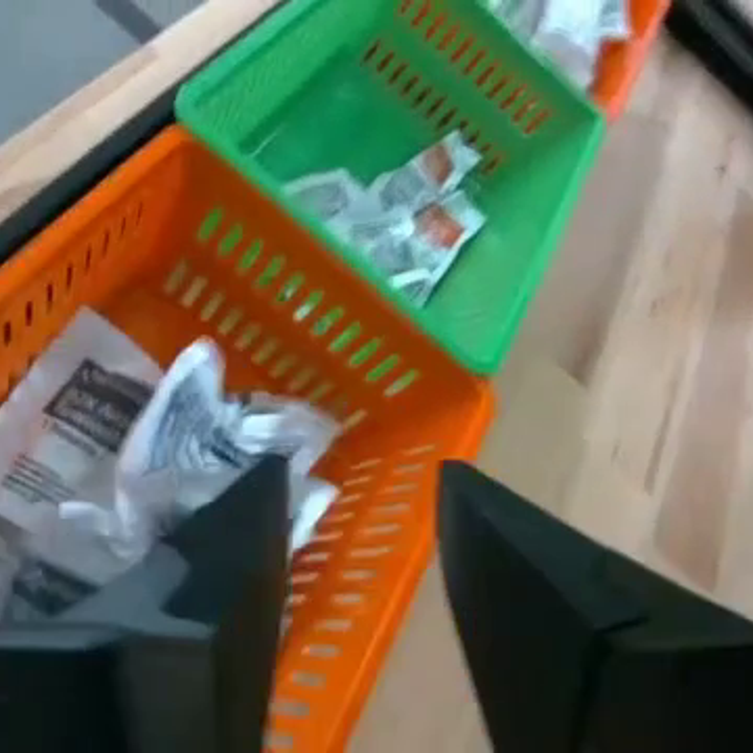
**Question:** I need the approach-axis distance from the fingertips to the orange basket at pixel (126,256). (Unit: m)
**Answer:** 0.09m

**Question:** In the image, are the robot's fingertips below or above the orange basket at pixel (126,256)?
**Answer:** below

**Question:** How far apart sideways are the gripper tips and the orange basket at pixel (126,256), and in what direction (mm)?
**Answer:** left by 61mm

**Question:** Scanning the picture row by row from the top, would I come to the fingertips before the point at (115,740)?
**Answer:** yes

